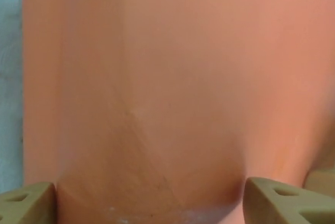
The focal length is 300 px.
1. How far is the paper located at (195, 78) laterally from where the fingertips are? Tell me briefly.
Best guess: 12 mm to the right.
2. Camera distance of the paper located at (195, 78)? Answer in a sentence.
I'd say 79 mm.
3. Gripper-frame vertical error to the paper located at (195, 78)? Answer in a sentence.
Move 39 mm up.
